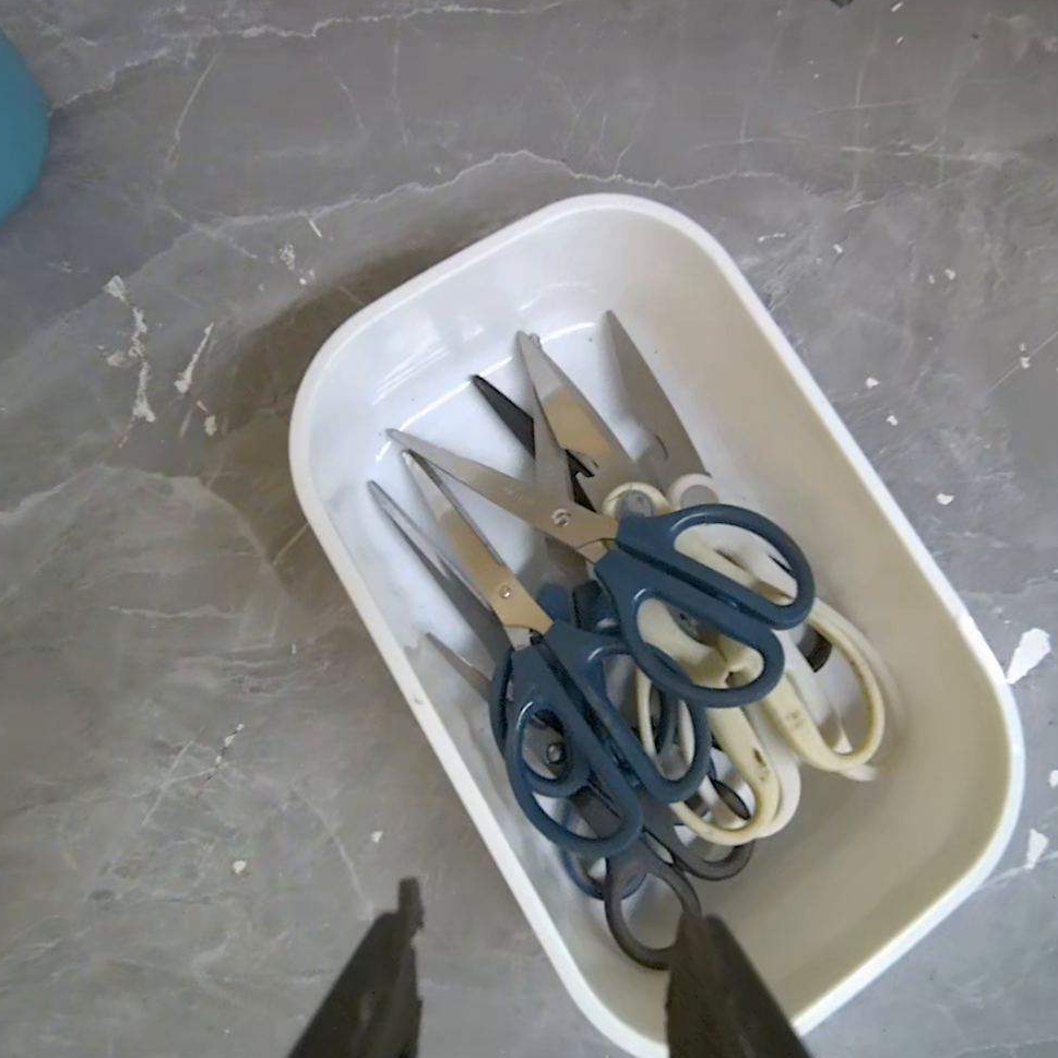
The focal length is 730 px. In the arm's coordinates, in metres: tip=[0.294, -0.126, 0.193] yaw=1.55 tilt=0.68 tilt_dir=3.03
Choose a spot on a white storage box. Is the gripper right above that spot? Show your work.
White storage box: pixel (959, 645)
Where the gripper would land: (503, 805)
Error right in the picture ≈ 0.145 m
Error up in the picture ≈ 0.047 m
Picture right, in the arm's axes = (cos(yaw), sin(yaw)) = (cos(1.55), sin(1.55)) = (0.021, 1.000)
Picture up, in the arm's axes = (-sin(yaw), cos(yaw)) = (-1.000, 0.021)
Move = error right × picture right + error up × picture up = 0.145 × (0.021, 1.000) + 0.047 × (-1.000, 0.021) = (-0.044, 0.146) m
New position = tip + move = (0.294, -0.126) + (-0.044, 0.146) = (0.250, 0.020) m
Distance to move = √((-0.044)² + 0.146²) = 0.152 m
Lined up (within 0.02 m)? 0.152 ≥ 0.02, so no
